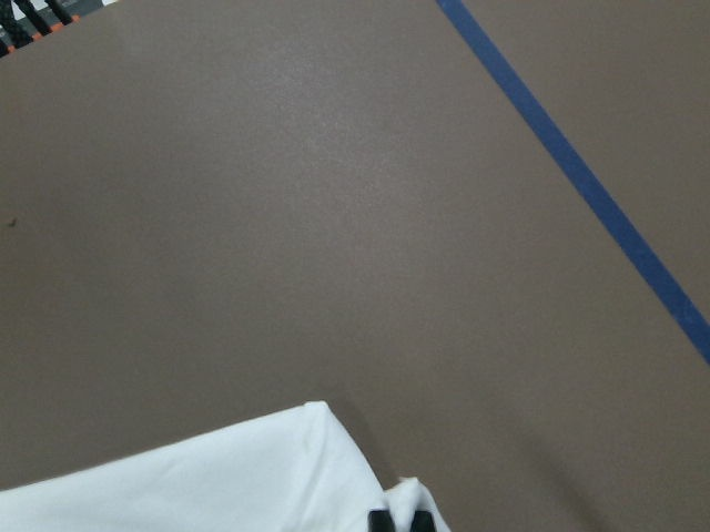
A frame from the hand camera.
Could you tell me how far apart the spot at pixel (x=293, y=285) and the spot at pixel (x=343, y=325) really are in millimetres? Roughly is fine.
26 millimeters
Could you tell me how far apart the spot at pixel (x=546, y=427) and the spot at pixel (x=444, y=91) really are in millimetres? Roughly is fine.
146 millimeters
Could you tell me how far apart the spot at pixel (x=138, y=433) and the spot at pixel (x=257, y=255) really are in millimetres? Roughly is fine.
82 millimeters
What's the camera's distance to the spot at pixel (x=293, y=285) in millimetres? Roughly is fine.
207 millimeters
